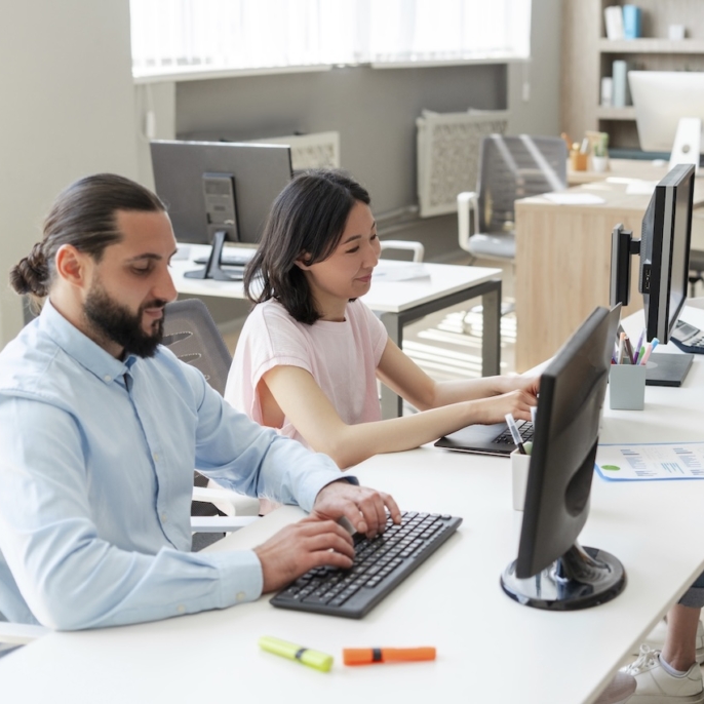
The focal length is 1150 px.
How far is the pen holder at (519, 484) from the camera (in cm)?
159.6
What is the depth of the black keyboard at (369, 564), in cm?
139.5
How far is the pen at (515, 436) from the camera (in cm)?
170.8
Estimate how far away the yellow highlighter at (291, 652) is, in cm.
119.7
